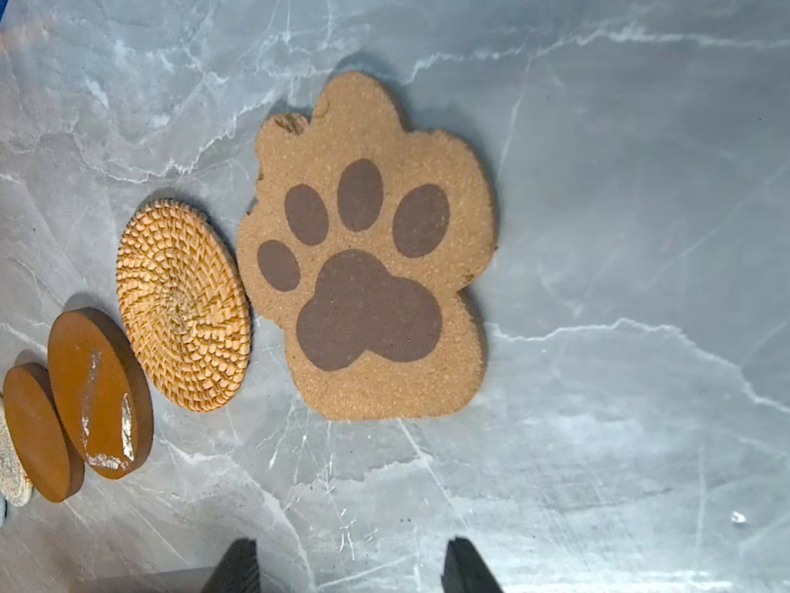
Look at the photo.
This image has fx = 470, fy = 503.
The alignment correction needed for the paw-print coaster at (367, 233) in the end effector's frame is 0.005 m to the right and 0.030 m up.
Along the tool axis, the rattan coaster at (178, 282) sits beyond the tool tip by 0.160 m.
The remaining forward travel before the fingers are even with the paw-print coaster at (367, 233) is 0.102 m.
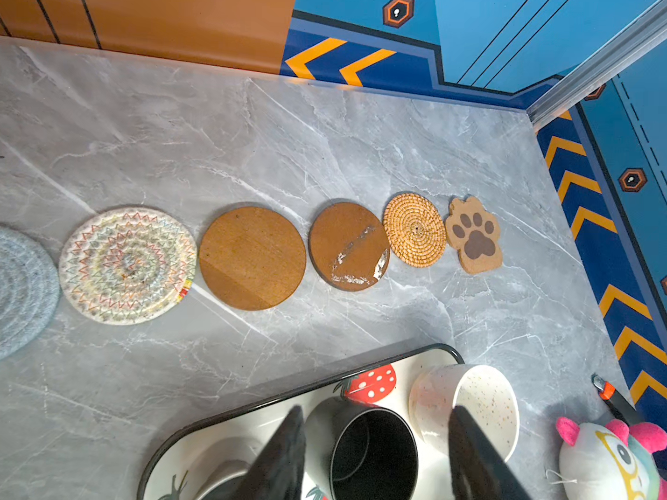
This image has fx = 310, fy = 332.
The alignment correction needed for the black handled mug at (360, 439) in the end effector's frame is 0.017 m to the left and 0.242 m down.
Along the tool axis, the rattan coaster at (412, 221) sits beyond the tool tip by 0.367 m.
The remaining forward travel before the fingers are even with the black handled mug at (360, 439) is 0.157 m.
